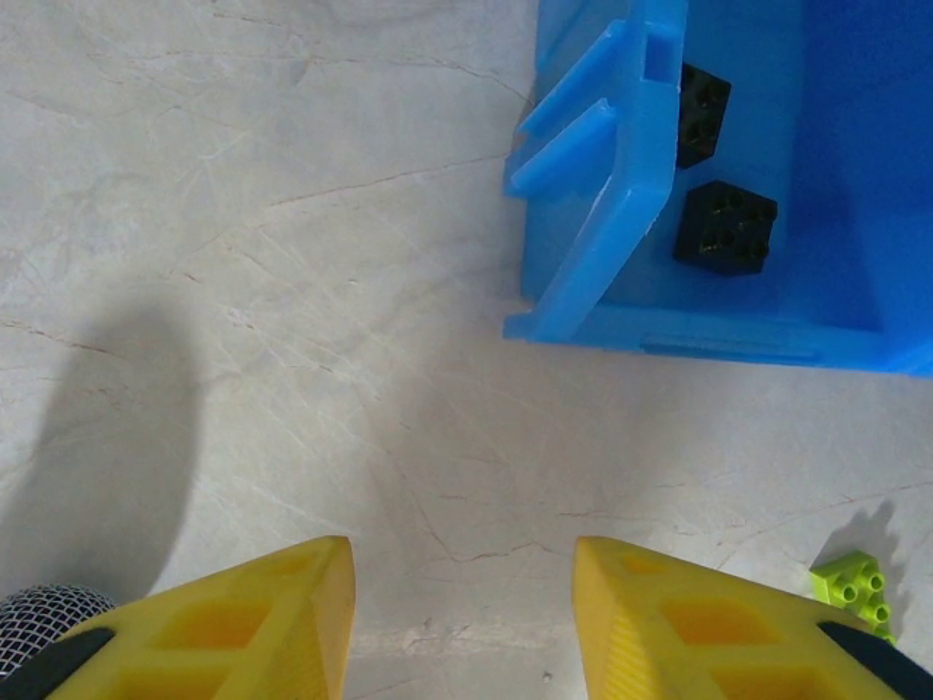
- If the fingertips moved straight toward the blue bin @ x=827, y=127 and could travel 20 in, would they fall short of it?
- no
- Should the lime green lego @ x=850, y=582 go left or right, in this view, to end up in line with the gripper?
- left
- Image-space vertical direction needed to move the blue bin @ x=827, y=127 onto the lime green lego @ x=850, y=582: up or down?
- down
